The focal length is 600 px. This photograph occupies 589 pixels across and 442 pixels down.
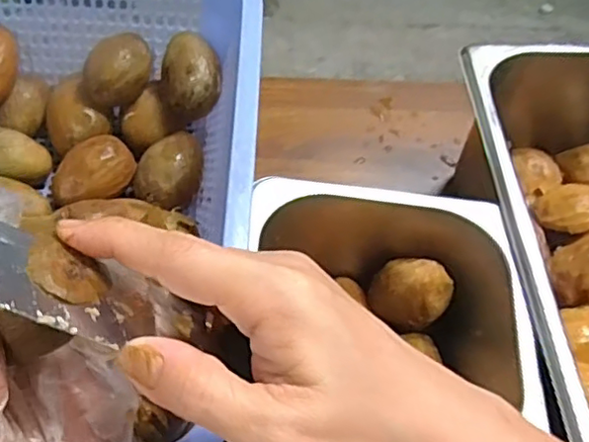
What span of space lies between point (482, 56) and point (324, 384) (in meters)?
0.355

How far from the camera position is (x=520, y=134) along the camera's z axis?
567 millimetres

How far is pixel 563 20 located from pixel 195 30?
171.2 centimetres

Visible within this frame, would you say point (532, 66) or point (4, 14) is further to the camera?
point (532, 66)

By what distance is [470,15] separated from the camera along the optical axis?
2116 mm

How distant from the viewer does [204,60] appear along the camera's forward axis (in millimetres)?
468

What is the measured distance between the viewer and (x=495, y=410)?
209 millimetres

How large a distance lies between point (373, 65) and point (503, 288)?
41.99 inches

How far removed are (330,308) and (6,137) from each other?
13.78 inches

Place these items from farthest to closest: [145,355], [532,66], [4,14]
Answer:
[532,66] > [4,14] > [145,355]

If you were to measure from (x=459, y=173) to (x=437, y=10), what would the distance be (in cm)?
172.7

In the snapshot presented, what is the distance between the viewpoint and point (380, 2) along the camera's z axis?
190.7cm

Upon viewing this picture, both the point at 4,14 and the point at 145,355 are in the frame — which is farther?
the point at 4,14

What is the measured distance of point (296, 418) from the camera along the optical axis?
6.83 inches

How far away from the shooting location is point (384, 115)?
584mm

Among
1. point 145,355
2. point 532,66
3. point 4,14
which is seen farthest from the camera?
point 532,66

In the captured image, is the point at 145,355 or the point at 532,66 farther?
the point at 532,66

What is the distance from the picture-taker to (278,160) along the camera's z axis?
0.532 m

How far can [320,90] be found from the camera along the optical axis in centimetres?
59.1

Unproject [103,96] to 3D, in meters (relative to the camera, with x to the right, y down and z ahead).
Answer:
(-0.150, -0.096, 0.460)

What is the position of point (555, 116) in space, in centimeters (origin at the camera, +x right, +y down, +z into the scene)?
(19.5, -7.7, 56.3)

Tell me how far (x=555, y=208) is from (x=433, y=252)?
4.22 inches

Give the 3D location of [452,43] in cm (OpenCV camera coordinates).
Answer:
(30.9, -36.9, 148.5)
